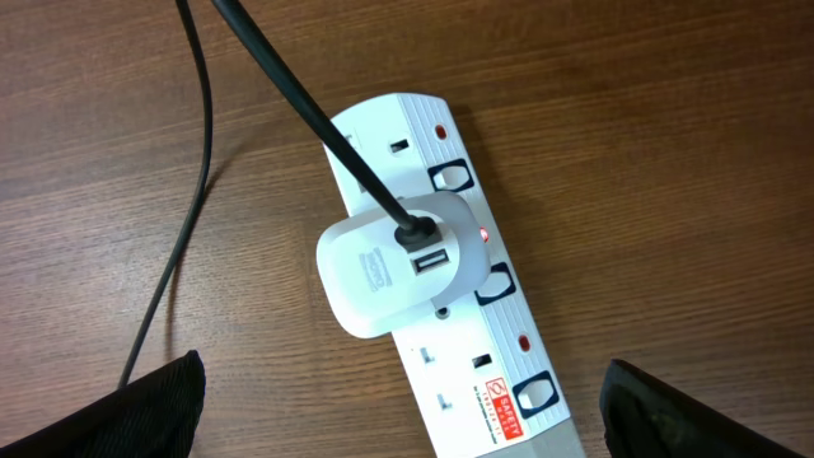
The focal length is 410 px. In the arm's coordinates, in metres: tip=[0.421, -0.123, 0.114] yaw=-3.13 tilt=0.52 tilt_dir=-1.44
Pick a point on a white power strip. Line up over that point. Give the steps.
White power strip: at (487, 389)
Where the gripper would land: (417, 322)
Offset right in the image ≈ 0.032 m
Offset up in the image ≈ -0.030 m
Image right, in the arm's axes = (cos(yaw), sin(yaw)) = (cos(-3.13), sin(-3.13)) = (-1.000, -0.012)
Image up, in the arm's axes = (-sin(yaw), cos(yaw)) = (0.012, -1.000)
Move = offset right · image right + offset up · image up = 0.032 · (-1.000, -0.012) + (-0.030) · (0.012, -1.000) = (-0.032, 0.030) m
Goal = tip + move = (0.421, -0.123) + (-0.032, 0.030) = (0.389, -0.093) m
Length of the move = √((-0.032)² + 0.030²) = 0.044 m
Already lined up (within 0.02 m)? 0.044 ≥ 0.02, so no
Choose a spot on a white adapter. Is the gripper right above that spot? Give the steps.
White adapter: at (391, 285)
Where the gripper would land: (417, 322)
Offset right in the image ≈ -0.009 m
Offset up in the image ≈ 0.018 m
Image right, in the arm's axes = (cos(yaw), sin(yaw)) = (cos(-3.13), sin(-3.13)) = (-1.000, -0.012)
Image up, in the arm's axes = (-sin(yaw), cos(yaw)) = (0.012, -1.000)
Move = offset right · image right + offset up · image up = -0.009 · (-1.000, -0.012) + 0.018 · (0.012, -1.000) = (0.009, -0.018) m
Goal = tip + move = (0.421, -0.123) + (0.009, -0.018) = (0.430, -0.141) m
Length of the move = √(0.009² + (-0.018)²) = 0.02012 m
Lined up (within 0.02 m)? 0.02012 ≥ 0.02, so no
